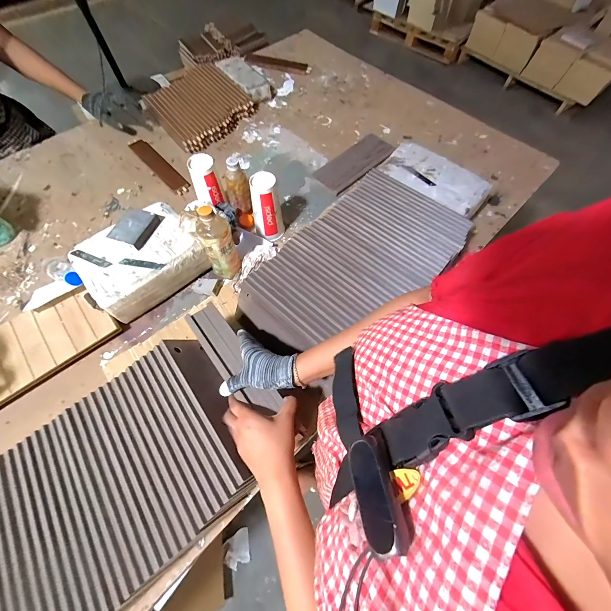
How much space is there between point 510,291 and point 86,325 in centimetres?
78.2

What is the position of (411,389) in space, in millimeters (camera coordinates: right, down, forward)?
(84, 67, 216)

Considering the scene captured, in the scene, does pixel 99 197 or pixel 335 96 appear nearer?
pixel 99 197

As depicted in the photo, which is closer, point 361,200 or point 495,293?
point 495,293

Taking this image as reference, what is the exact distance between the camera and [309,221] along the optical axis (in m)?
0.83

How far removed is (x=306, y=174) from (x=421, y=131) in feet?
1.57

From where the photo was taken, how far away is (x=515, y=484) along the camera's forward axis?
0.445 feet

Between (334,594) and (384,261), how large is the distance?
0.55 meters

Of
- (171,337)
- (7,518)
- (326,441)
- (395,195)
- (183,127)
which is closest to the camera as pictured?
(326,441)

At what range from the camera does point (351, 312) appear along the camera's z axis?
558mm

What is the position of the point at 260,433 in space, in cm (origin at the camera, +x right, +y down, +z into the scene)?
(-6.5, 18.5, 39.7)

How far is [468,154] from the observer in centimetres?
96.9

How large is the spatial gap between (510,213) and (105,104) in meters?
1.31

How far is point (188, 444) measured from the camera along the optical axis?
0.45m

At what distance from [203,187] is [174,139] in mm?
417

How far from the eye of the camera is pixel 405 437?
0.19m

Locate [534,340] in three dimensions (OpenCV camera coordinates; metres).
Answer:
(0.142, 0.022, 0.170)

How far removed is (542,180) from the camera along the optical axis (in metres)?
0.89

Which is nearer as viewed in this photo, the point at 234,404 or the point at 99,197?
the point at 234,404

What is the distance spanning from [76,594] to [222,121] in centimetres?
121.1

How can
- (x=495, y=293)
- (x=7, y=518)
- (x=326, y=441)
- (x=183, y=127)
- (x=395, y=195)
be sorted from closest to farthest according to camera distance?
1. (x=495, y=293)
2. (x=326, y=441)
3. (x=7, y=518)
4. (x=395, y=195)
5. (x=183, y=127)

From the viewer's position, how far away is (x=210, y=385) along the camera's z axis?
548mm

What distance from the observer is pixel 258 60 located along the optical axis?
1.19 meters
